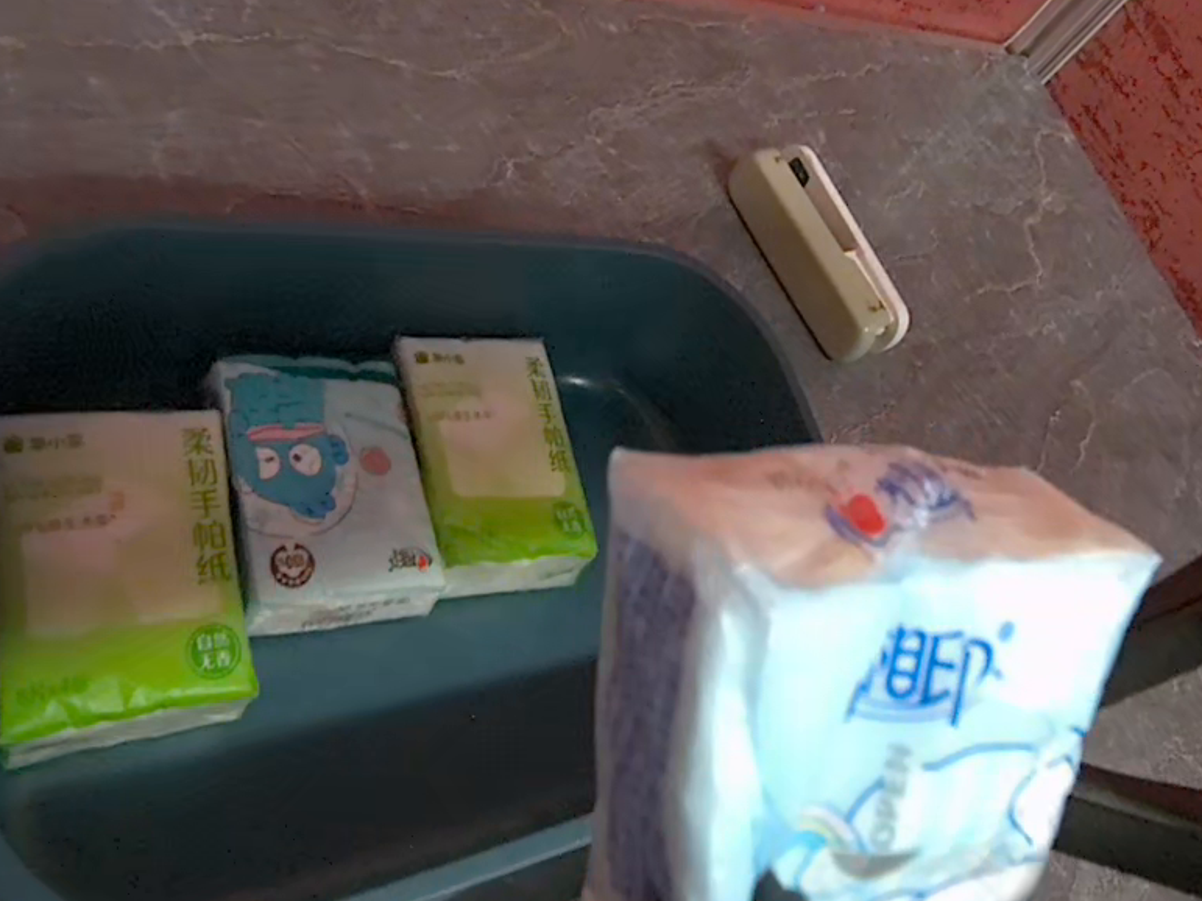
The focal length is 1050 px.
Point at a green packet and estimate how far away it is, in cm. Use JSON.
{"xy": [117, 613], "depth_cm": 24.3}
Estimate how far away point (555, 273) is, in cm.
34.4
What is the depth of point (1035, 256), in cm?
64.8
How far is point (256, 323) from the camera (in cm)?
30.2
